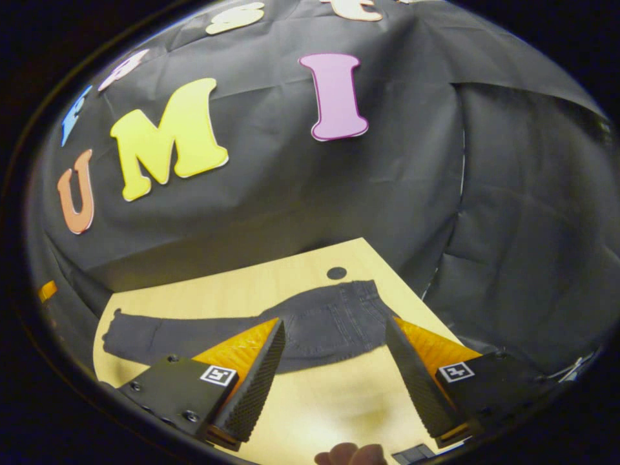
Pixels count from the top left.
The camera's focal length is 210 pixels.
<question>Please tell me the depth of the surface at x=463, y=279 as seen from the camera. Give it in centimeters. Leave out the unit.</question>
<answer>69.5</answer>
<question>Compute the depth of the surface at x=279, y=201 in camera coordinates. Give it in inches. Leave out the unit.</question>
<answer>21.8</answer>
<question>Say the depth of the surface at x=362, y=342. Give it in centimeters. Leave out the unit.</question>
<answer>32.3</answer>
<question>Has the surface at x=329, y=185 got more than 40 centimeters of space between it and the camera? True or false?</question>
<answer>true</answer>
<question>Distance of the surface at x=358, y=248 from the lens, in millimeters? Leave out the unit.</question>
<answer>639</answer>
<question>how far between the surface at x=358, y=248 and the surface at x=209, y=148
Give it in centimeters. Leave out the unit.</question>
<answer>54.2</answer>
